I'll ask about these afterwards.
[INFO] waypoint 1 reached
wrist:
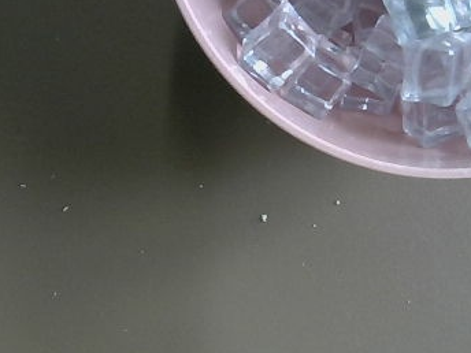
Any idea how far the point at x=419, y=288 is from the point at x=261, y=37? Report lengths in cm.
~15.8 centimeters
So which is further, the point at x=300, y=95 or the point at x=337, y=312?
The point at x=337, y=312, by depth.
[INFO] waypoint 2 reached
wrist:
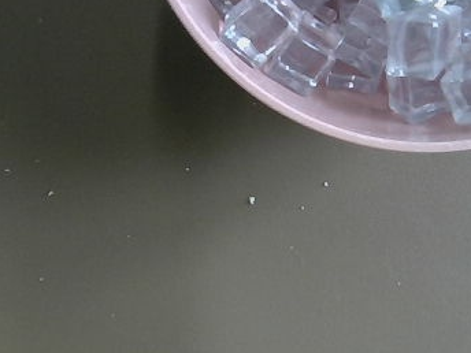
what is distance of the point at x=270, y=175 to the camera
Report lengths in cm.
Close to 31.6 centimeters.
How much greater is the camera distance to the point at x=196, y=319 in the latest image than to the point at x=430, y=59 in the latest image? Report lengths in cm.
My estimate is 9.2 centimeters.
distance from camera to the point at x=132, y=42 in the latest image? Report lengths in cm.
Around 31.6 centimeters.
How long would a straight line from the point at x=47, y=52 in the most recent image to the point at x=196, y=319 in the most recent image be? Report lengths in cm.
The distance is about 15.2 centimeters.
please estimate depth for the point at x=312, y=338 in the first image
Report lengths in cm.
32.3 centimeters or so.
